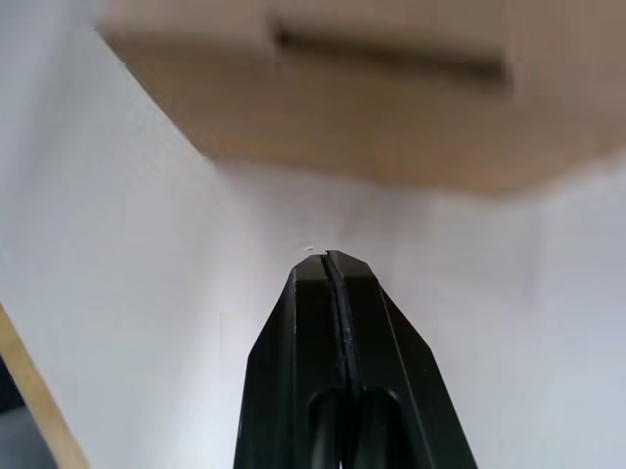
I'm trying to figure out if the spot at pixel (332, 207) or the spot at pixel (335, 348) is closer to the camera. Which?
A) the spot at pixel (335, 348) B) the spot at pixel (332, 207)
A

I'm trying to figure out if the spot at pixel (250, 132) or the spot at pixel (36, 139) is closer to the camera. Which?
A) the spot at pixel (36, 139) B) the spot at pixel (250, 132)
B

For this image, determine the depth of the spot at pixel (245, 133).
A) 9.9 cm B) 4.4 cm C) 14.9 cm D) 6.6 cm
A

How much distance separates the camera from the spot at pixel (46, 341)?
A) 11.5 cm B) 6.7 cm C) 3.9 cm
A

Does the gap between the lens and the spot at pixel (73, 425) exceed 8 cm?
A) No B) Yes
B

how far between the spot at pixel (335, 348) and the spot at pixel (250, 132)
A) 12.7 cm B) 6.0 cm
B

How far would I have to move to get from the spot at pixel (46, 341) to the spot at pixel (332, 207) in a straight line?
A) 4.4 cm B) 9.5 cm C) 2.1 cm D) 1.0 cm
B

